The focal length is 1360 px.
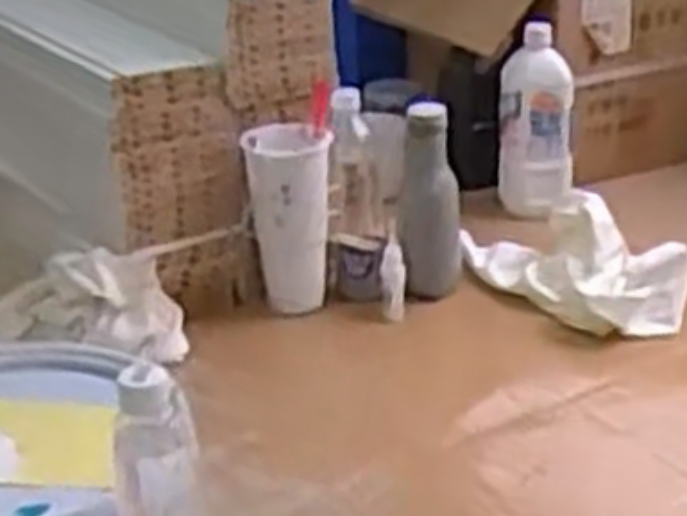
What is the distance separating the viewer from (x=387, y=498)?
1.108 m

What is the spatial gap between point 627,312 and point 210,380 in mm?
411

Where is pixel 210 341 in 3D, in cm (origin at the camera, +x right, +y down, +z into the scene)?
(-13.2, 8.3, 137.7)

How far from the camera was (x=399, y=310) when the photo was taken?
1413mm

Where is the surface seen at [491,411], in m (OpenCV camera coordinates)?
(0.134, 0.139, 1.231)

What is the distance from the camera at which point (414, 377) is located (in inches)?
51.66

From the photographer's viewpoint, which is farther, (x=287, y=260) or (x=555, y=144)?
(x=555, y=144)

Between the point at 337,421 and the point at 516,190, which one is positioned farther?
the point at 516,190

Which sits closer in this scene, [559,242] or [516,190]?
[559,242]

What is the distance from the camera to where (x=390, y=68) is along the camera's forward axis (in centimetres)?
196.9

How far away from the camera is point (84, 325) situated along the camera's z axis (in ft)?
4.351

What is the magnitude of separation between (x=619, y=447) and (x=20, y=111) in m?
0.810

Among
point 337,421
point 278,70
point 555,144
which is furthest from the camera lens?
point 555,144

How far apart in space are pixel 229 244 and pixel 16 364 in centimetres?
25.9

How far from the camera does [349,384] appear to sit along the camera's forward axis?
4.258 feet

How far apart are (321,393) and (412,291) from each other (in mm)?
200

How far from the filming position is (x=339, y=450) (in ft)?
3.852

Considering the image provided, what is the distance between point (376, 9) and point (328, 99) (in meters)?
0.495

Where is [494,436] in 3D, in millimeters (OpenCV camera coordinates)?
(133, 157, 1191)

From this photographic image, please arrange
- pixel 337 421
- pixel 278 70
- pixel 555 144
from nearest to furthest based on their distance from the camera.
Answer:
pixel 337 421 → pixel 278 70 → pixel 555 144

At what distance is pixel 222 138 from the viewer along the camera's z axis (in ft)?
4.562

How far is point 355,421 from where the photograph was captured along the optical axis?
4.015 feet

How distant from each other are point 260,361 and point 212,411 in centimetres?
12.5
